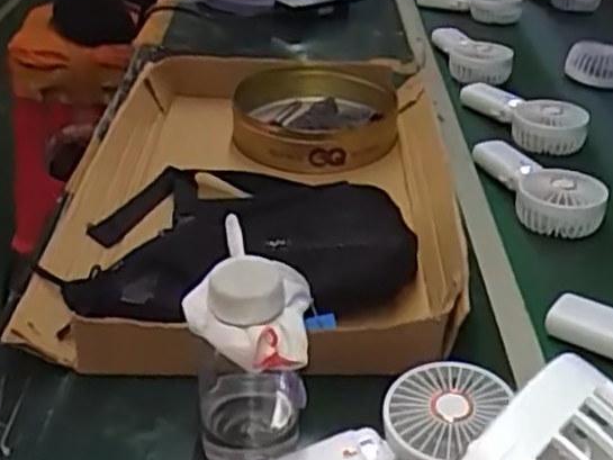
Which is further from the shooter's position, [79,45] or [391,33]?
[79,45]

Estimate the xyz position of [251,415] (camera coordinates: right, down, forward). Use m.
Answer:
(-0.036, 0.123, 0.531)

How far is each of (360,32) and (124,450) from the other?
0.801 m

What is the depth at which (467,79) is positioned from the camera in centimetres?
106.0

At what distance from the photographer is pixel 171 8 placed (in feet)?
3.794

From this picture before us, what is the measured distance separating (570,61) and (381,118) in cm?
41.4

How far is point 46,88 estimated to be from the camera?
1.455 metres

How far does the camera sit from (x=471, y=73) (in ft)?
3.455

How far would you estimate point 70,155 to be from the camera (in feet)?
5.110

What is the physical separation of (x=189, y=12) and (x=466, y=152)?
1.604 ft

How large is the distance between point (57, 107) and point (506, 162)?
973mm

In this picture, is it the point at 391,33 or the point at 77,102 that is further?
the point at 77,102

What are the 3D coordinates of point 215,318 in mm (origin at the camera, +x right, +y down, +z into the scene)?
(-51, 50, 454)

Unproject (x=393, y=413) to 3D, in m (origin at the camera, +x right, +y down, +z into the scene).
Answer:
(0.056, 0.118, 0.511)

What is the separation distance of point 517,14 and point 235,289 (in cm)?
95.5

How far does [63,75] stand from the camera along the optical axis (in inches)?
57.44

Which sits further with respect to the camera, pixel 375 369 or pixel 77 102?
pixel 77 102

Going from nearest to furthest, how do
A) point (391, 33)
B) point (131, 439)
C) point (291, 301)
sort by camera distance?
point (291, 301), point (131, 439), point (391, 33)

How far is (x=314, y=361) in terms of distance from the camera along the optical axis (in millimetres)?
574

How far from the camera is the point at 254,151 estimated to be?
0.848 m

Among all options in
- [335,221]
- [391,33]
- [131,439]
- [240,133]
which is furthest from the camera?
[391,33]

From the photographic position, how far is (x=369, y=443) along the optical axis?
501 millimetres

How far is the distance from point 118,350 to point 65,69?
100.6 cm
